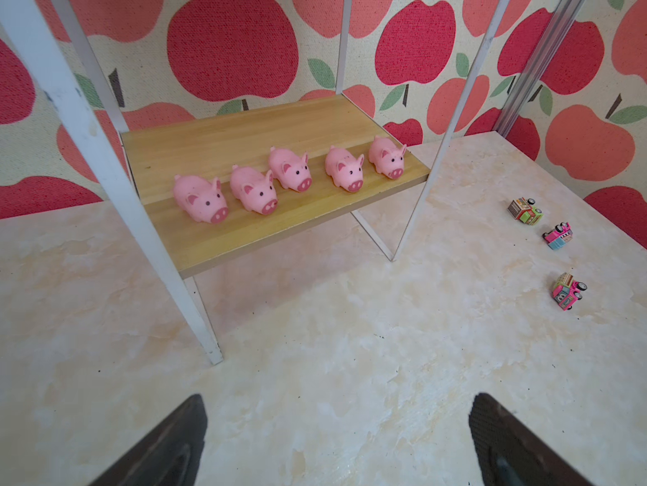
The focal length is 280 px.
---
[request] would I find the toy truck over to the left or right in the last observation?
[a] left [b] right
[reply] [b]
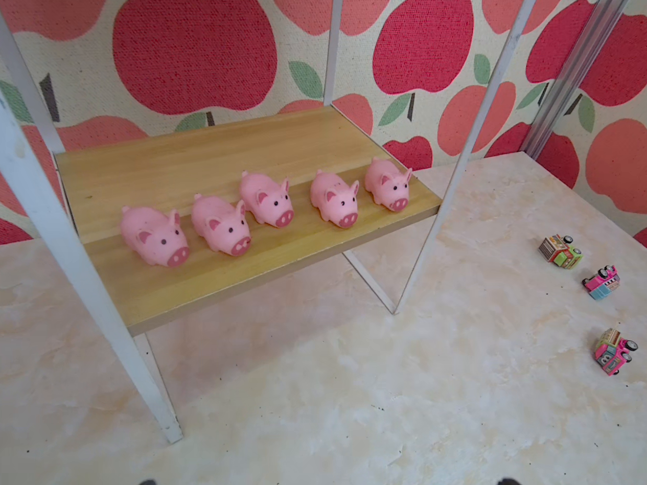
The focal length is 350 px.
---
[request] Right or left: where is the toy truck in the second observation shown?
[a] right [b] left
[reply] [a]
